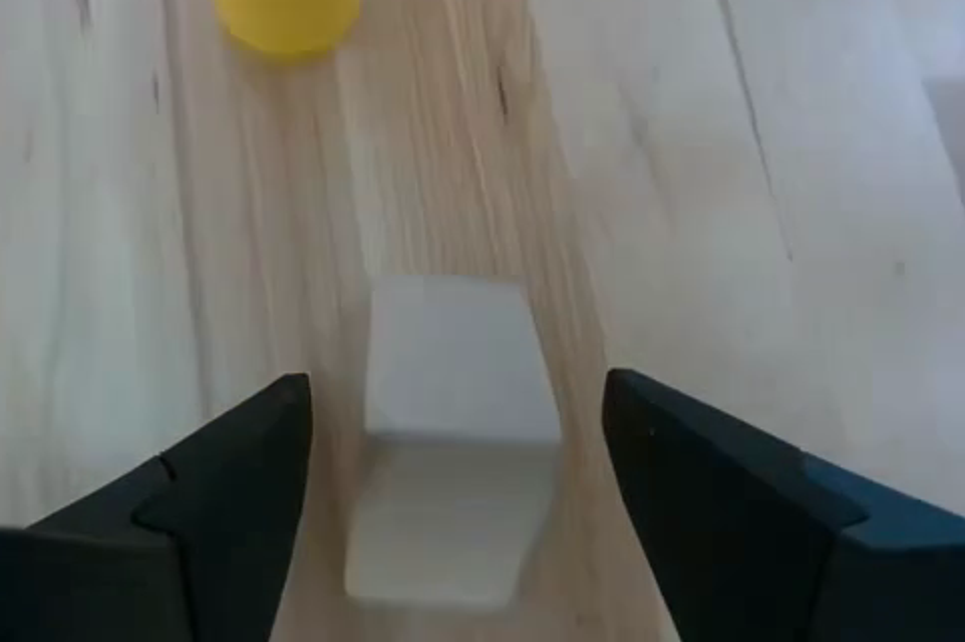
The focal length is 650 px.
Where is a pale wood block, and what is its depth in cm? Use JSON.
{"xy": [440, 432], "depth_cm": 11.4}
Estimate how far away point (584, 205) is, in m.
0.13
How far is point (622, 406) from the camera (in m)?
0.10
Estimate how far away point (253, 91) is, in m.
0.13
